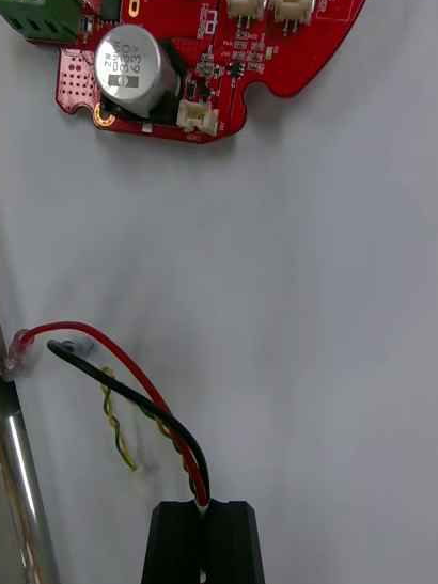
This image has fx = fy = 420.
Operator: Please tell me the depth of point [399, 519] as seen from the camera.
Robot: 13.5 cm.
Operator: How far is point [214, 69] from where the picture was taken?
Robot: 10.4 cm.
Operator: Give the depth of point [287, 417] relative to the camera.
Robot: 13.1 cm.
